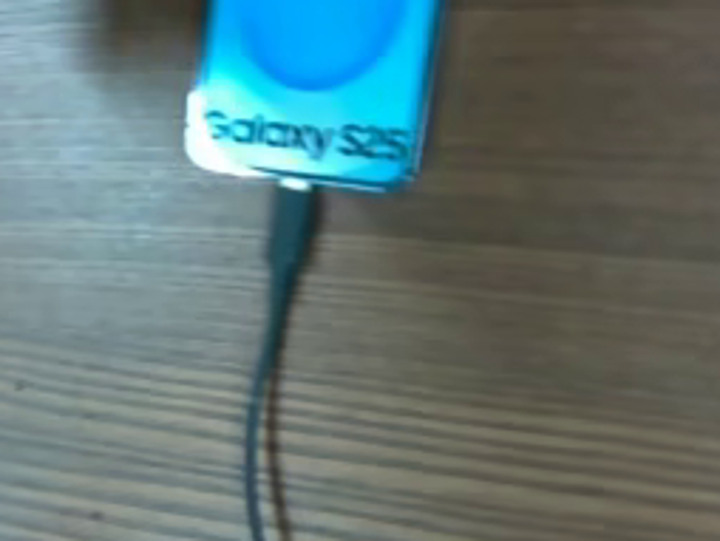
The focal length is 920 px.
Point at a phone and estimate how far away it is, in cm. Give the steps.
Location: (307, 111)
Opposite edges: (214, 5), (438, 39)
Apparent span = √((438 − 214)² + (39 − 5)²) = 227 px
Real span ≈ 6.8 cm
Depth = focal length × real span / apparent span = 920 × 6.8 / 227 = 27.6 cm
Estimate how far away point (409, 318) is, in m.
0.276
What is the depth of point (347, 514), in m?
0.293
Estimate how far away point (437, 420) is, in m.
0.278
